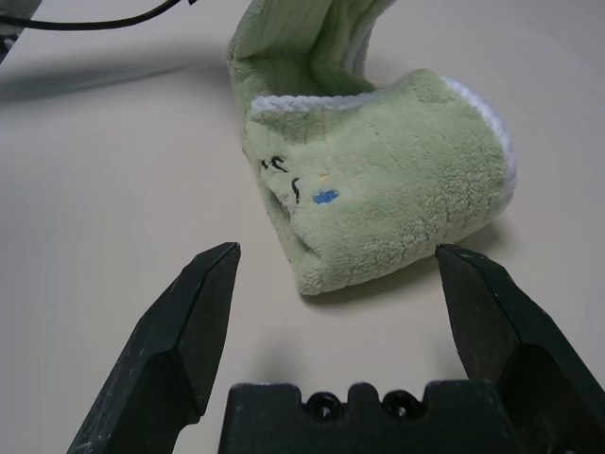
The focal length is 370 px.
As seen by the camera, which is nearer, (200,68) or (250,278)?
(250,278)

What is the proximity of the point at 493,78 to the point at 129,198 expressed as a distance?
1.163ft

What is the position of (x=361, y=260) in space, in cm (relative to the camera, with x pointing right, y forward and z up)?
(2.8, 16.3, -1.4)

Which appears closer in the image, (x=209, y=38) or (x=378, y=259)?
(x=378, y=259)

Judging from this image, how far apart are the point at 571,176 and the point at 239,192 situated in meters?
0.232

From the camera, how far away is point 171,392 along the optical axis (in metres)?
0.080

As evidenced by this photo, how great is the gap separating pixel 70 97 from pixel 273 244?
21.4 centimetres

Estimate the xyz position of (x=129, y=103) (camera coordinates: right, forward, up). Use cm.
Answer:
(-13.0, 28.5, 9.6)

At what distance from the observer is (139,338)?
7.9 centimetres

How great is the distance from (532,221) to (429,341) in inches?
4.59

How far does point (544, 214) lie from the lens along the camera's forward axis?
230 mm

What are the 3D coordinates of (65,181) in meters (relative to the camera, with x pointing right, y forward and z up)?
(-0.138, 0.221, 0.028)

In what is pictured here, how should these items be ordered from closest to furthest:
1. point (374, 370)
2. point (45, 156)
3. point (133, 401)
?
point (133, 401)
point (374, 370)
point (45, 156)

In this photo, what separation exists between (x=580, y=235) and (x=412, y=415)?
0.720 feet

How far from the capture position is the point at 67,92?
0.952 feet

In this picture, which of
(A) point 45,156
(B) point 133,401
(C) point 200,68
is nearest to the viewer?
(B) point 133,401

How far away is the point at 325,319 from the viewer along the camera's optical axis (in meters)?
0.170

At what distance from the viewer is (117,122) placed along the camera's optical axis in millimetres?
266

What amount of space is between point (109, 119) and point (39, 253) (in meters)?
0.125

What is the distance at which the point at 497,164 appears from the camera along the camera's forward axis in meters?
0.164

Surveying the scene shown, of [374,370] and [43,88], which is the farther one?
[43,88]

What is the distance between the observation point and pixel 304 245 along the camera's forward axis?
0.172 meters

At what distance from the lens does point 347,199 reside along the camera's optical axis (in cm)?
16.9
